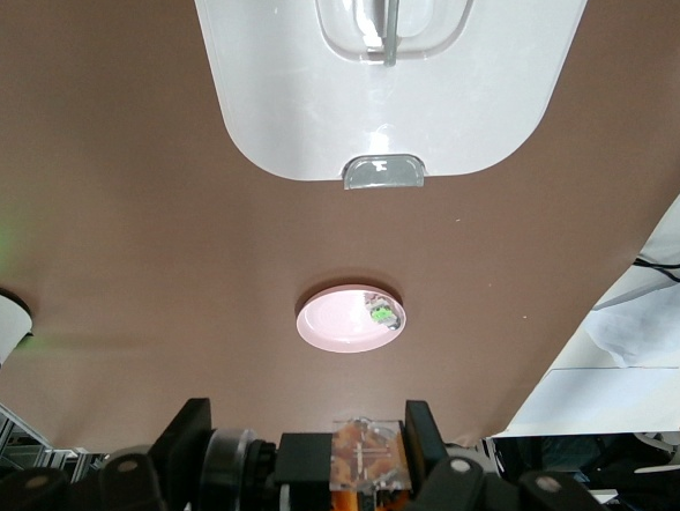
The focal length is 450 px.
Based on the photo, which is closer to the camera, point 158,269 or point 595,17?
point 595,17

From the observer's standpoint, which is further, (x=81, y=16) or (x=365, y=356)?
(x=365, y=356)

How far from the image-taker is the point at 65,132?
485 millimetres

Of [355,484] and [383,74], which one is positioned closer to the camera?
[355,484]

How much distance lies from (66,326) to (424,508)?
829mm

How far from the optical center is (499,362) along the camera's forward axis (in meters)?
0.92

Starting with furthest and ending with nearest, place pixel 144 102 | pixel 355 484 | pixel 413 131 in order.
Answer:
pixel 144 102
pixel 413 131
pixel 355 484

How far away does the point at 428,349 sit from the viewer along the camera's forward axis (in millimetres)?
865

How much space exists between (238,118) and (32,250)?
47.2 centimetres

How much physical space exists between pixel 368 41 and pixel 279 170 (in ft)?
0.39

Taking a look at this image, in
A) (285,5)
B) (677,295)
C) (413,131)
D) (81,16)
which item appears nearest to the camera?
(285,5)

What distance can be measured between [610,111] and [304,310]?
49.6 cm

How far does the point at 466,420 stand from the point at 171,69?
1044mm

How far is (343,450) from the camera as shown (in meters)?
0.13

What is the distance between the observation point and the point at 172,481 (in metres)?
0.12

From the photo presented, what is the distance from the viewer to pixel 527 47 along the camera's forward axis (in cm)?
29.1

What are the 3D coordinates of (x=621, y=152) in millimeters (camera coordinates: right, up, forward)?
(339, 124, 540)

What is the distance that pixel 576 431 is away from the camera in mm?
1258

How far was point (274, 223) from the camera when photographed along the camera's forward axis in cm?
60.1

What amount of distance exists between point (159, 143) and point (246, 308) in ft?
1.05

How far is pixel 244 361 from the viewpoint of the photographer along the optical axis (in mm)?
867

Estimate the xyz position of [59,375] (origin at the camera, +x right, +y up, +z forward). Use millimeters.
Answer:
(-560, -239, 876)

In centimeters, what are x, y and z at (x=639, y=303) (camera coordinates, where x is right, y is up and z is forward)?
(52.3, -8.4, 78.0)
